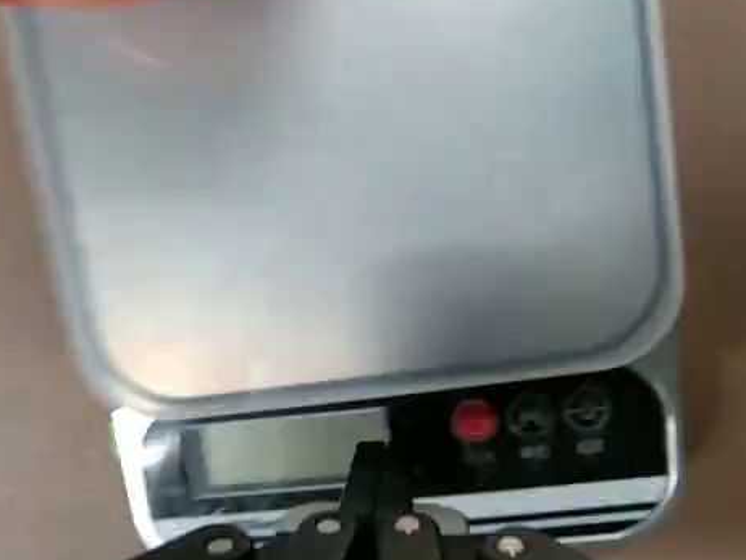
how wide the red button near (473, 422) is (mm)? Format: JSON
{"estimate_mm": 13}

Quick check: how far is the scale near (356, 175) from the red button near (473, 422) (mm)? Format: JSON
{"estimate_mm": 72}

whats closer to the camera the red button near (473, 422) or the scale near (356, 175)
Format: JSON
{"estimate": "scale"}

